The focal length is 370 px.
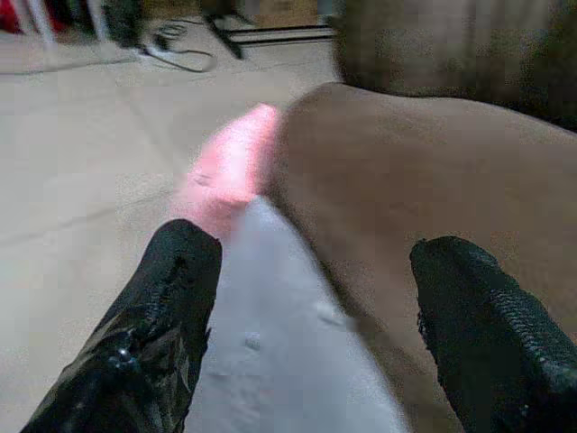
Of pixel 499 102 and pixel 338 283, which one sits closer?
pixel 338 283

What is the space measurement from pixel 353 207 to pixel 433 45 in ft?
1.176

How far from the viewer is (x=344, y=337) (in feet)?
1.018

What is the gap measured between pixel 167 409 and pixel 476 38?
68.5 centimetres

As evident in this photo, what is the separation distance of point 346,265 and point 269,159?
246 mm

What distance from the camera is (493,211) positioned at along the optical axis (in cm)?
36.3

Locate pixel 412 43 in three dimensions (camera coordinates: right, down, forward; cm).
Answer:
(18.9, -26.3, 55.8)

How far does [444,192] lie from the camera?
380 mm

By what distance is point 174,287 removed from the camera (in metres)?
0.068

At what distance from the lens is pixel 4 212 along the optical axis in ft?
2.768

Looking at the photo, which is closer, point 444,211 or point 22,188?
point 444,211

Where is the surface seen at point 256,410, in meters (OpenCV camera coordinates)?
(-0.027, 0.159, 0.295)

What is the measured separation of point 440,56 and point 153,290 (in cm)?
64.4

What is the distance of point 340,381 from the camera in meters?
0.278

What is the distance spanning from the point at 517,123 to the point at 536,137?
4.6 cm

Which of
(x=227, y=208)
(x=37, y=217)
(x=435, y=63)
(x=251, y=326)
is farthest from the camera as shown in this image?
(x=37, y=217)

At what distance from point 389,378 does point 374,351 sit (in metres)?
0.027

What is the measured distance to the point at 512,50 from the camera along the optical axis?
586 millimetres

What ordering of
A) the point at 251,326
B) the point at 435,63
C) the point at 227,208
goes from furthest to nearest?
the point at 435,63 → the point at 227,208 → the point at 251,326

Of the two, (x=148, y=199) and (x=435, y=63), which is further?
(x=148, y=199)

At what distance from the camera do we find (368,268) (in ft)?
1.125

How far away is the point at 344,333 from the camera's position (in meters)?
0.314

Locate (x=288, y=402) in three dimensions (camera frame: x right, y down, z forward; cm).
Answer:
(-0.1, 14.6, 28.1)
